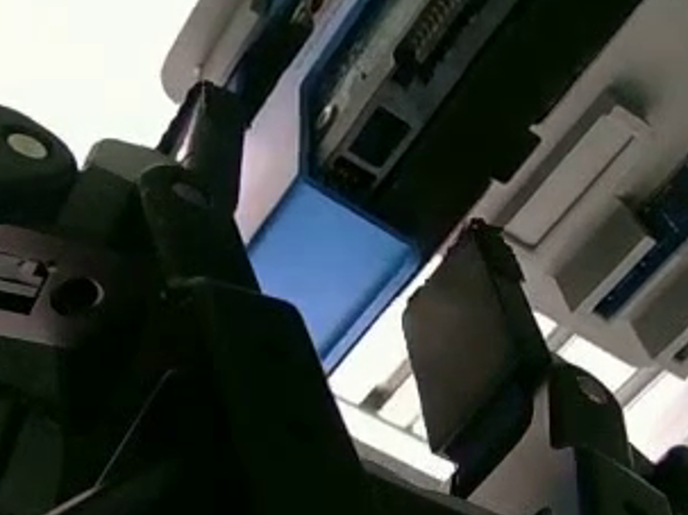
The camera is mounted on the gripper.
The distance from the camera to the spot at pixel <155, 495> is 8 cm.
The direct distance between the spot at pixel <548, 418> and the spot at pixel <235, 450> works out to 5 cm.
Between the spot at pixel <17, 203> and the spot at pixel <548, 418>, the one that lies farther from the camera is the spot at pixel <548, 418>.
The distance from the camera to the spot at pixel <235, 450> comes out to 7 cm.
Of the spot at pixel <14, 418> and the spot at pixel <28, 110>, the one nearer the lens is the spot at pixel <28, 110>.
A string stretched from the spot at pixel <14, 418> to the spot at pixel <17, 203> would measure 132 cm.
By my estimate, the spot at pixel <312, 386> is 8 cm from the camera.
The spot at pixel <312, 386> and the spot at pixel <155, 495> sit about 2 cm from each other.
